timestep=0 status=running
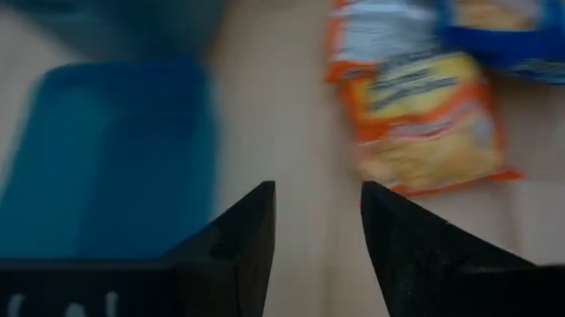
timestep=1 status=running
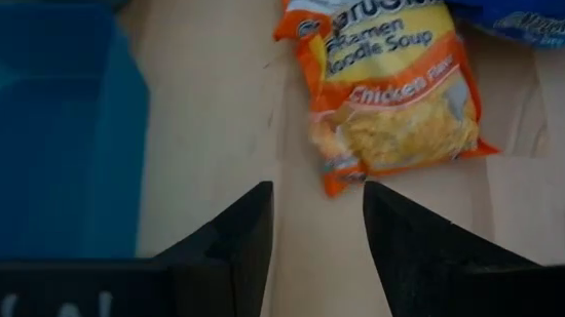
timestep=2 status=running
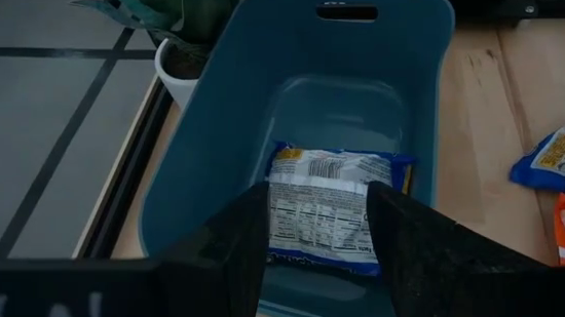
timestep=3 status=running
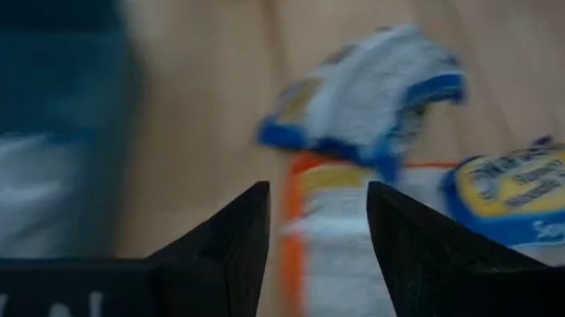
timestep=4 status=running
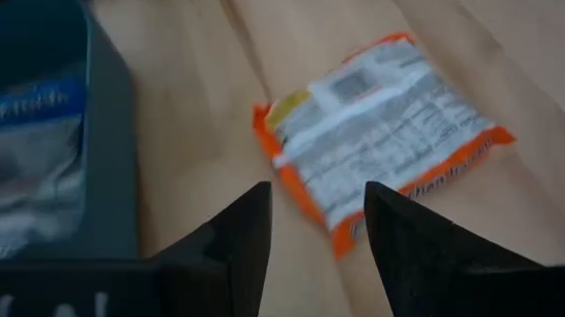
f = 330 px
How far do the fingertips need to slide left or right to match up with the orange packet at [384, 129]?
0.044 metres to the right
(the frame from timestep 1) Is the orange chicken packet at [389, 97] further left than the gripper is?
nope
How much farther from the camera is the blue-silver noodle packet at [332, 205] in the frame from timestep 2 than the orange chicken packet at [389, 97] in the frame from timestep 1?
0.078 metres
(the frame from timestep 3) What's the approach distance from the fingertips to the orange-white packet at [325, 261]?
~0.056 metres
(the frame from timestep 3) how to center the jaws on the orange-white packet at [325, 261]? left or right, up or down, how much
0.007 metres to the right / 0.072 metres down
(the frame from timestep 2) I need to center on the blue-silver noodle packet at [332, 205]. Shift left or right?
right
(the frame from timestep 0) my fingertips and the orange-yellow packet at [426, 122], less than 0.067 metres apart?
nope
